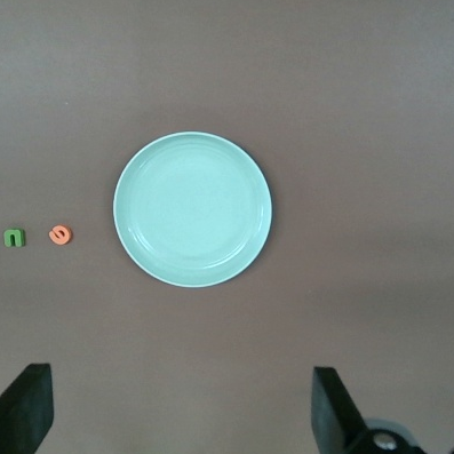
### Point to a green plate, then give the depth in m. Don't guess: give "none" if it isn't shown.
(192, 210), 0.576 m

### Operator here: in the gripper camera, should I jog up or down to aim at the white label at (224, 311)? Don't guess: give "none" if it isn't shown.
none

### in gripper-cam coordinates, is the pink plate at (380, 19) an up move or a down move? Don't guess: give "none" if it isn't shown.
none

